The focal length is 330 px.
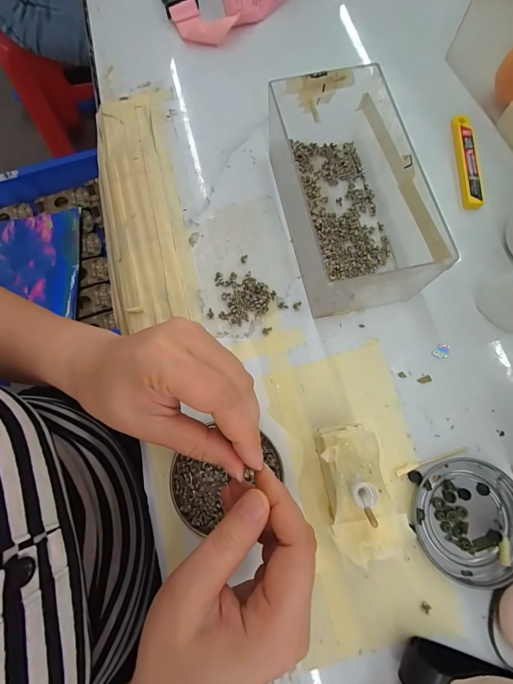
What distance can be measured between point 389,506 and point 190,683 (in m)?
0.139

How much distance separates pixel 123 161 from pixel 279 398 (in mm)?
269

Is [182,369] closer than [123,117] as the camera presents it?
Yes

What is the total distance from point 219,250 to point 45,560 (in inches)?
9.57

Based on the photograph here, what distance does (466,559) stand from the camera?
229 millimetres

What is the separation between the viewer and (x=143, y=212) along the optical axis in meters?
0.300

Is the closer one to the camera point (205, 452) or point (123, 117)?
point (205, 452)

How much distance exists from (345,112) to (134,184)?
0.200 metres

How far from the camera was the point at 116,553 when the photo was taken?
276 millimetres

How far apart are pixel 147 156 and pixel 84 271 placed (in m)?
0.347

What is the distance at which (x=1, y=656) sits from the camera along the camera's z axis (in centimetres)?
14.1

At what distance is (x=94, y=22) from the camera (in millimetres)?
391

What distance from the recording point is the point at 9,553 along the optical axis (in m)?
0.158

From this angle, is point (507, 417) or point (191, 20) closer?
point (507, 417)

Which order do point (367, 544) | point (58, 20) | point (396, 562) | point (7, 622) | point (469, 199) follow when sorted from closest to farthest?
point (7, 622) < point (367, 544) < point (396, 562) < point (469, 199) < point (58, 20)

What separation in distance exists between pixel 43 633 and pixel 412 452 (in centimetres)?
24.2

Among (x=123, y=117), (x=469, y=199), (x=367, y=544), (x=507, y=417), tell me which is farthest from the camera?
(x=123, y=117)

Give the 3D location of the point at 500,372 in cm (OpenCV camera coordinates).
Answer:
(19.5, 2.4, 26.6)

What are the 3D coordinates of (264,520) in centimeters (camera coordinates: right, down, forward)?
(0.4, 8.8, 16.4)

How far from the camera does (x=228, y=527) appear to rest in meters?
0.164

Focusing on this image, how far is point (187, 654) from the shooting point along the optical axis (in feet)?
0.487

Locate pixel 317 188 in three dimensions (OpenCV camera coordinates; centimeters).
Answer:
(5.7, -14.3, 30.9)

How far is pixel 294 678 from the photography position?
214 mm
